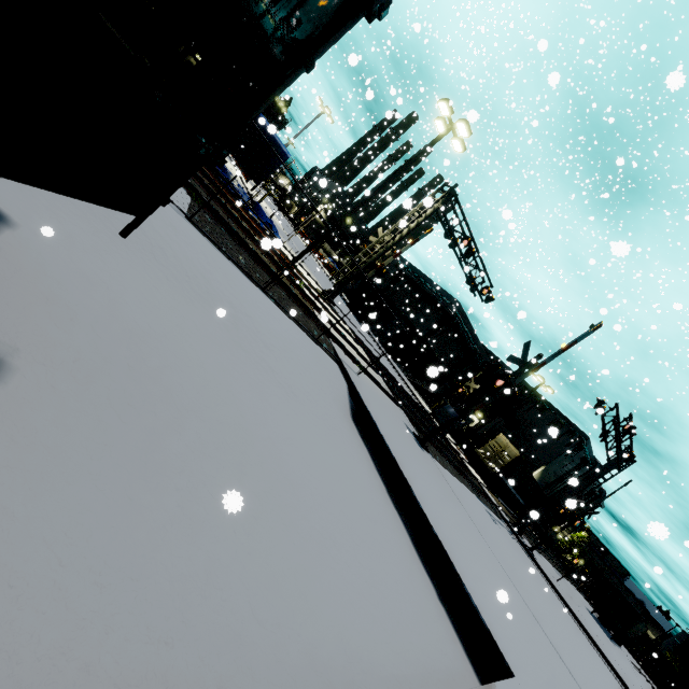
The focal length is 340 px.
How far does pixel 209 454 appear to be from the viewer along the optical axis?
10.3 ft

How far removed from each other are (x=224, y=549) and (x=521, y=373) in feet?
39.6

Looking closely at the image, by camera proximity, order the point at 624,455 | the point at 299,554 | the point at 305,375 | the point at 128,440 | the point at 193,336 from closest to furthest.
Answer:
the point at 128,440 → the point at 299,554 → the point at 193,336 → the point at 305,375 → the point at 624,455

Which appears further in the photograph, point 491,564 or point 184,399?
point 491,564

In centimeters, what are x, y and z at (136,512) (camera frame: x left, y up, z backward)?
(132, -107, -219)

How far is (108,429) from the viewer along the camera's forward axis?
2424 millimetres

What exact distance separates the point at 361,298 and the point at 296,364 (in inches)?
1413

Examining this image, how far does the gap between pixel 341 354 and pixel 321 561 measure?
738 cm

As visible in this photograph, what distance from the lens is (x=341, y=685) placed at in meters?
2.66

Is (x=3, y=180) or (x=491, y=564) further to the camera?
(x=491, y=564)

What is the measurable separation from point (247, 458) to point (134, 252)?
10.5 ft

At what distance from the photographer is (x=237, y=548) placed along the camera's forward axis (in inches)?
106

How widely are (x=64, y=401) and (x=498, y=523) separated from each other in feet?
75.1

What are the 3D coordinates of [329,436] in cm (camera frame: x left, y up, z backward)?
(26, -167, -625)

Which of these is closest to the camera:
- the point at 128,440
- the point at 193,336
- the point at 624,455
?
the point at 128,440

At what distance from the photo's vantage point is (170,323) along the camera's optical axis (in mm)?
4145

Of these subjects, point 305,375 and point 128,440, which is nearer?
point 128,440

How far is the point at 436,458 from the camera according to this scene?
50.5ft

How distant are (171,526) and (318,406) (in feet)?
14.5

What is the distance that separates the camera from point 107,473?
2.20m

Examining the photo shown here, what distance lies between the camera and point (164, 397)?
3.14 meters

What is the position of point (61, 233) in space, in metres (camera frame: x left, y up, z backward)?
(2.90, 1.14, -3.53)

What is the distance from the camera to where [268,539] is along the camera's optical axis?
10.0ft
